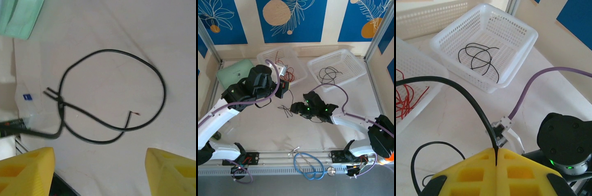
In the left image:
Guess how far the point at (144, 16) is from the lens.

0.185m.

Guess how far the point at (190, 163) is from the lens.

0.072m.

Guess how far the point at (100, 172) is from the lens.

0.269m.

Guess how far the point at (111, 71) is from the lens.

0.230m.

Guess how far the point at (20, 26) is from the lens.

0.387m.

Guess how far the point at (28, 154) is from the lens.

0.080m.

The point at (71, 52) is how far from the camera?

0.299m.

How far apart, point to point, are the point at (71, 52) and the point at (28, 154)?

0.247m.

